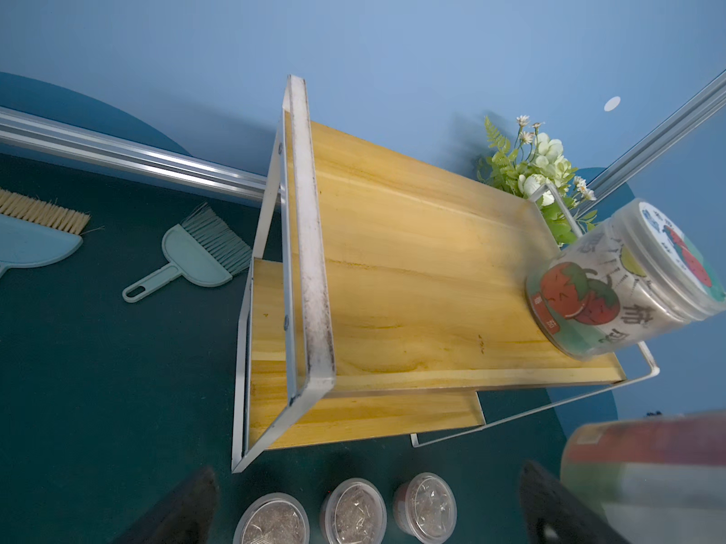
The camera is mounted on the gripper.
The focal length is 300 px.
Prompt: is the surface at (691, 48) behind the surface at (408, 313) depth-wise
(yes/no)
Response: Yes

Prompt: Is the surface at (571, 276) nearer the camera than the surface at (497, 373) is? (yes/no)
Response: No

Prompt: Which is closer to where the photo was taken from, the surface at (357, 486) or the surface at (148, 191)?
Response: The surface at (357, 486)

